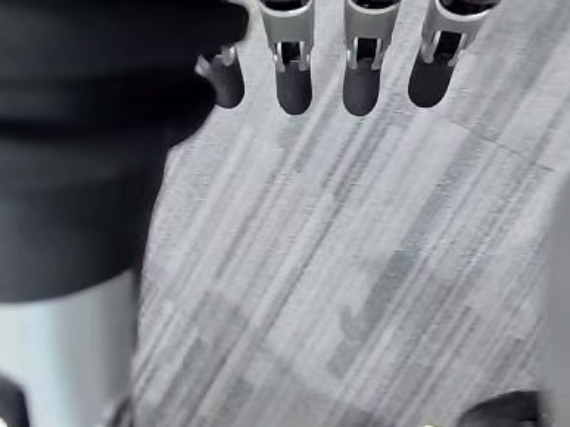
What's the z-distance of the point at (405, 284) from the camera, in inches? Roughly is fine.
25 in

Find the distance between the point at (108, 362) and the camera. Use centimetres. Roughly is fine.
9 cm

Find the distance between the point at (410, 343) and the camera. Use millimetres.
620 mm

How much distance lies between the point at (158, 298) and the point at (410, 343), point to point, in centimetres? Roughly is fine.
43 cm

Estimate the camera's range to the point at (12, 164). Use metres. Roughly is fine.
0.05 m

